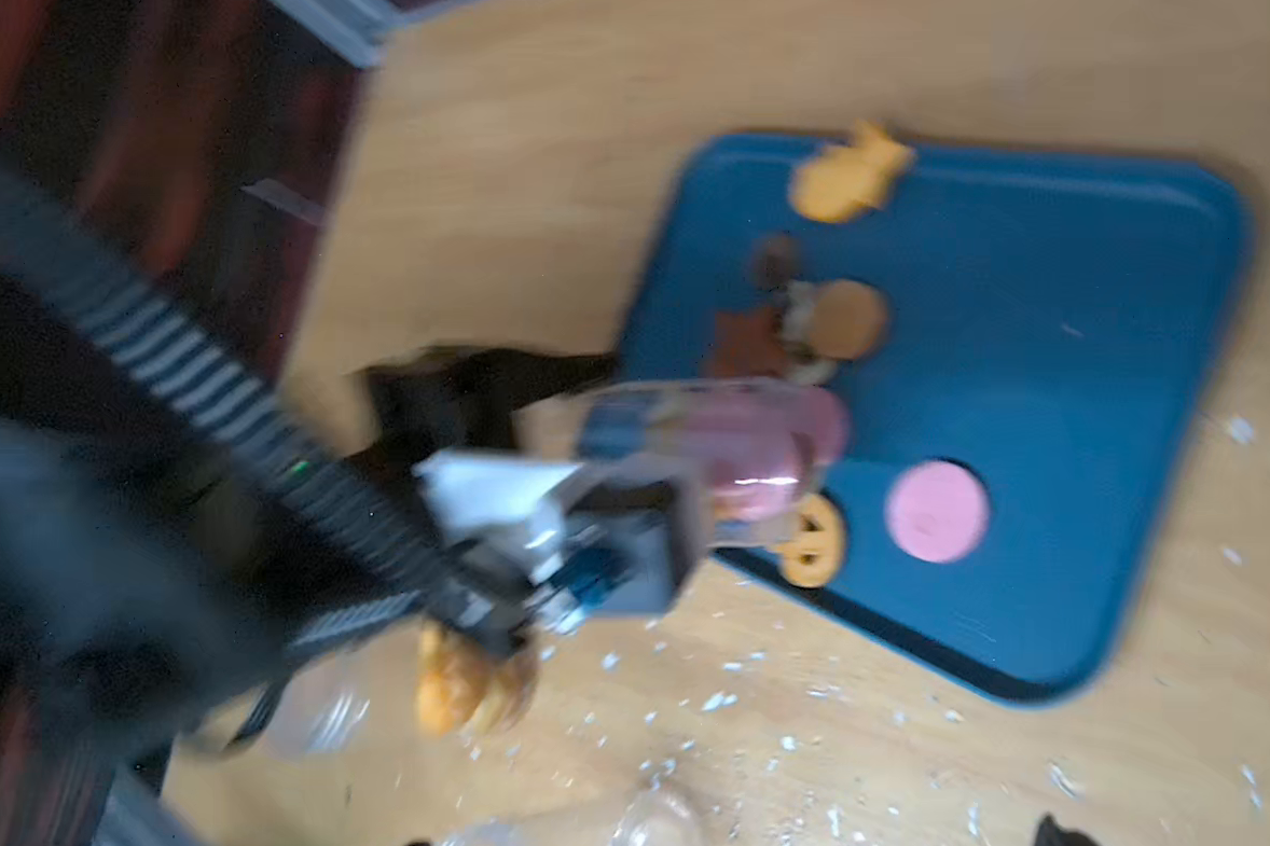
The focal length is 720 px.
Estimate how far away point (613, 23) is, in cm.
54.1
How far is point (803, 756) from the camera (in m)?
0.342
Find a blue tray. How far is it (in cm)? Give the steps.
Location: (1055, 271)
Edges: (827, 613), (985, 149)
Size in the image = sqrt((985 - 827)^2 + (613 - 149)^2) = 490 px
Actual size: about 22.2 cm
Depth = focal length * actual size / size in the image = 720 * 22.2 / 490 = 32.6 cm
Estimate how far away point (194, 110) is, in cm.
66.8
